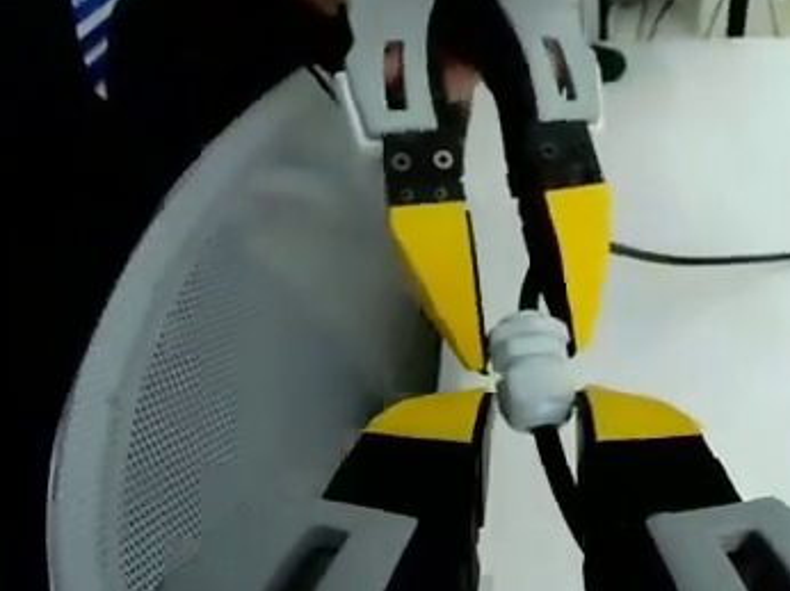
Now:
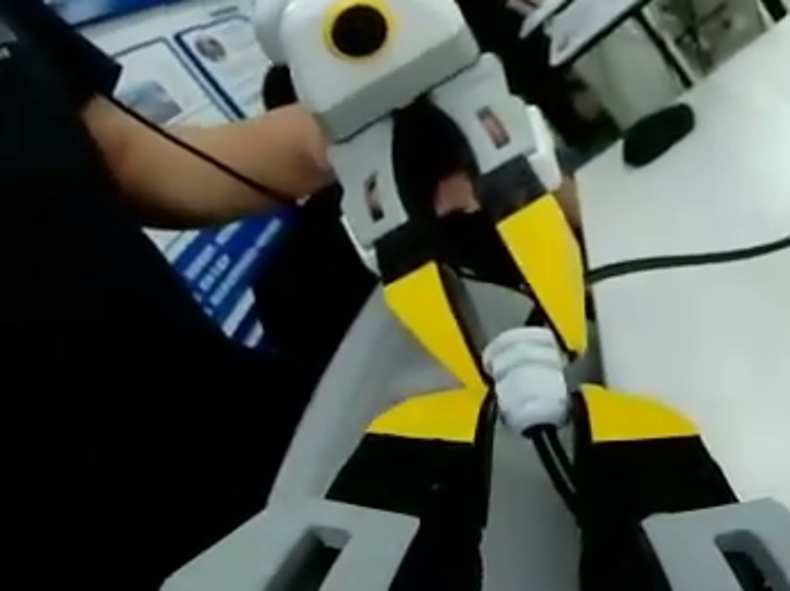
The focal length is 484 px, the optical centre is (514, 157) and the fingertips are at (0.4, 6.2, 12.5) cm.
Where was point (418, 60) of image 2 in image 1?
out of view
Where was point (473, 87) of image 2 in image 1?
[550, 9]
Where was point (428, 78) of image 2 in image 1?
out of view
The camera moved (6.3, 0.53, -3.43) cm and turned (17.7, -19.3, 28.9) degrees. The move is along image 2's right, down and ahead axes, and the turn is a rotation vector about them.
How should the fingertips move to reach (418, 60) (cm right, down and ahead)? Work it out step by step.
Same point in image 1: out of view, so can't triangulate
Depth by eye ~ 17.8 cm
Right of the camera = (x - centre x) * depth / focal length = (418 - 514) * 17.8 / 484 = -3.5 cm
Down from the camera = (y - centre y) * depth / focal length = (60 - 157) * 17.8 / 484 = -3.6 cm
From the fingertips = (right, down, depth) - fingertips = (-3.5, -3.6, 17.8) - (0.4, 6.2, 12.5) = (-3.9, -9.8, 5.3) cm
Between the fingers? no
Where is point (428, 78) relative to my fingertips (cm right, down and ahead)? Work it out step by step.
Same point in image 1: out of view, so can't triangulate
Depth by eye ~ 18.8 cm
Right of the camera = (x - centre x) * depth / focal length = (428 - 514) * 18.8 / 484 = -3.3 cm
Down from the camera = (y - centre y) * depth / focal length = (78 - 157) * 18.8 / 484 = -3.1 cm
From the fingertips = (right, down, depth) - fingertips = (-3.3, -3.1, 18.8) - (0.4, 6.2, 12.5) = (-3.7, -9.3, 6.3) cm
Between the fingers? no
